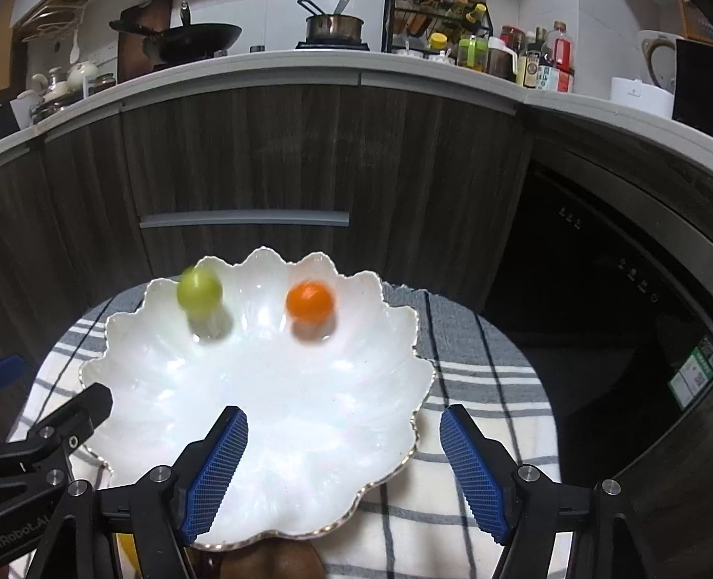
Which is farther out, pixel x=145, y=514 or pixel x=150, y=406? Between pixel x=145, y=514 and pixel x=150, y=406, the one lying at greater depth is pixel x=150, y=406.
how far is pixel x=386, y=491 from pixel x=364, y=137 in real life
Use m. A straight line from pixel x=364, y=137 to pixel x=386, y=491 would be 0.647 m long.
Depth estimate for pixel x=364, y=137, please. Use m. Pixel x=364, y=137 sits 0.634 m from the camera.
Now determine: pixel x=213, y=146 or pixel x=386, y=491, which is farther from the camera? Of the pair pixel x=213, y=146 and pixel x=386, y=491, the one farther out is pixel x=213, y=146.
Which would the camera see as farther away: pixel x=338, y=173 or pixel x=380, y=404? Between pixel x=338, y=173 and pixel x=380, y=404, the object deeper in the scene is pixel x=338, y=173.
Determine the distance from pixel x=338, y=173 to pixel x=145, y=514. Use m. Pixel x=338, y=173 and pixel x=145, y=514 sit about 0.708 m from each other.
